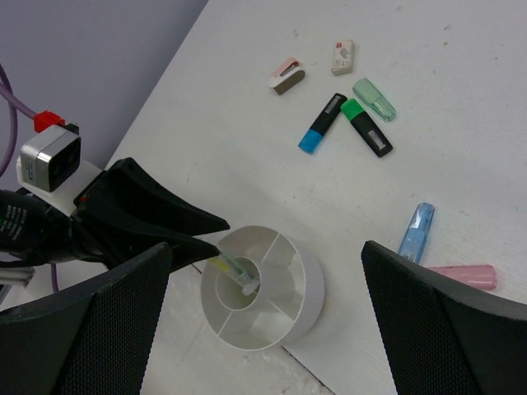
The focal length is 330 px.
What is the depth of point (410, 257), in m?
0.39
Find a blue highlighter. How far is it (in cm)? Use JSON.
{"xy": [416, 230], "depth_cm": 40.0}
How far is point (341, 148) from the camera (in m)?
0.49
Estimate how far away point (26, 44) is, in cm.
60.3
